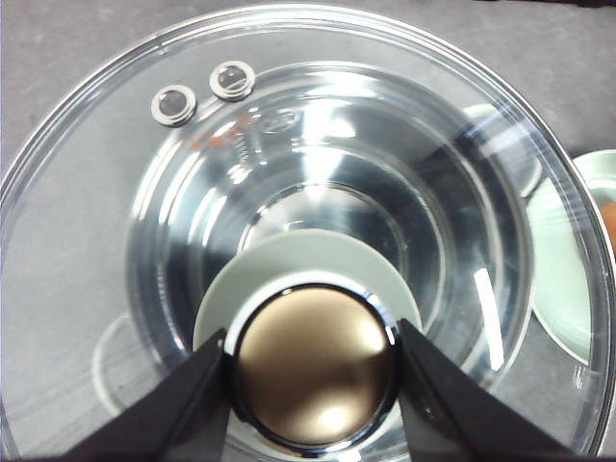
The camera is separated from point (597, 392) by 14.6 cm.
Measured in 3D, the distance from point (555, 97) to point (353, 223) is 25.4 cm.
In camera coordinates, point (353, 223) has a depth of 35.8 cm.
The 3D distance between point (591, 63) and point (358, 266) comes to 46.2 cm.
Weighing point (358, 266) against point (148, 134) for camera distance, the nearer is point (358, 266).
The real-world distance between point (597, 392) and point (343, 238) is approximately 10.5 cm.
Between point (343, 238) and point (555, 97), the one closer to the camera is point (343, 238).
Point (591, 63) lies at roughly 44.5 cm from the camera.
